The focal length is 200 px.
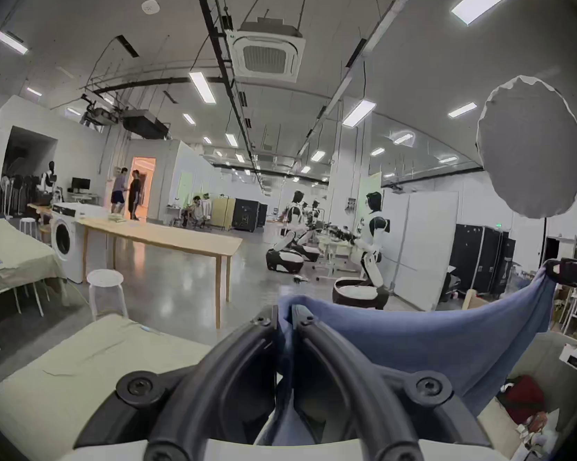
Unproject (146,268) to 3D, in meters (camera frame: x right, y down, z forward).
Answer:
(-2.252, 0.627, 2.602)

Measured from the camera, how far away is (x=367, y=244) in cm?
213.2

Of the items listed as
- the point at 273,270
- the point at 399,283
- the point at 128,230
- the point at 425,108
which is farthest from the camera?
the point at 425,108

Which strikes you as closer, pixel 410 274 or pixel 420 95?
pixel 410 274

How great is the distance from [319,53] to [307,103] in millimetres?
2387

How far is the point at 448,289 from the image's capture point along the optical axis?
9.221ft

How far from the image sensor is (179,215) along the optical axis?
604.2 centimetres

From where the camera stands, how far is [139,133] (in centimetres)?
494.3

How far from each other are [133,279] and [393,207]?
441.9cm

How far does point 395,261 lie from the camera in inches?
123.12

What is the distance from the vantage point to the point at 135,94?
4.457m

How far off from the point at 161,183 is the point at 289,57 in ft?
18.931

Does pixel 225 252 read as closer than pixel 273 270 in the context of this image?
Yes

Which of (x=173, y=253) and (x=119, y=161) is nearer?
(x=173, y=253)

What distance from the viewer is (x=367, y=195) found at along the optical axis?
239.8 cm

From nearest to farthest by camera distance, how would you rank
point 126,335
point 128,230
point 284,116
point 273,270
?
1. point 126,335
2. point 128,230
3. point 273,270
4. point 284,116

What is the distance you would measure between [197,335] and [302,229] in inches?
100.00

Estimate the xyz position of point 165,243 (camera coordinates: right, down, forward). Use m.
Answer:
(-0.967, 0.113, 1.357)

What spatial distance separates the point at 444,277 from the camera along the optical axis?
2.073 meters

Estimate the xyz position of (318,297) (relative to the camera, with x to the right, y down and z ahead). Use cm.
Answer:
(43.6, 96.3, 272.9)

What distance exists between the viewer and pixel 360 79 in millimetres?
4193

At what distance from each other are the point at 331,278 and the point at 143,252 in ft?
12.197

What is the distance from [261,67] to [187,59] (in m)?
3.519
